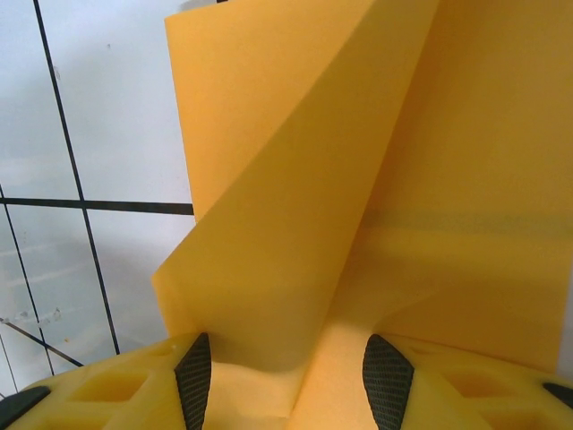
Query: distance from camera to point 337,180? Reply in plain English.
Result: That's 74 mm.
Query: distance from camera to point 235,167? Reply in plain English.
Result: That's 90 mm.
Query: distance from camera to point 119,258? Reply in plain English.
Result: That's 153 mm.
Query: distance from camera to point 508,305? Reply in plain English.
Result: That's 71 mm.
